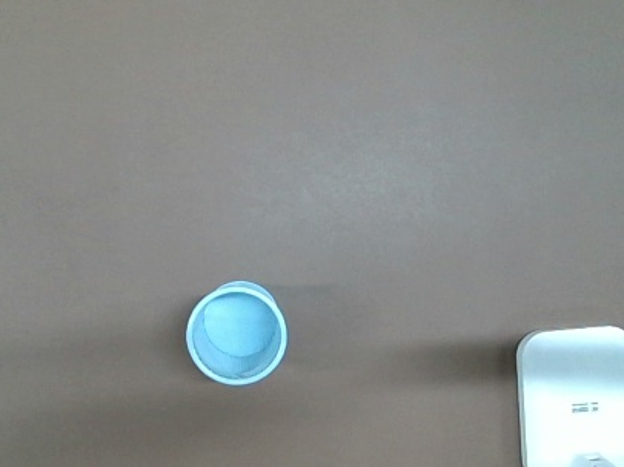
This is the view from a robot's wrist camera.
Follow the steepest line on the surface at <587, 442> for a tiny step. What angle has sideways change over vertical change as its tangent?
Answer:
88 deg
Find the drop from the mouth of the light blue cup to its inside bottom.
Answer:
8.9 centimetres
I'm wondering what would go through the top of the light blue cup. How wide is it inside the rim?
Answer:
8.3 centimetres
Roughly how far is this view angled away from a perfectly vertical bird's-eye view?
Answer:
3 deg
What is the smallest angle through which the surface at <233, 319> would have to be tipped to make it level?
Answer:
2 deg
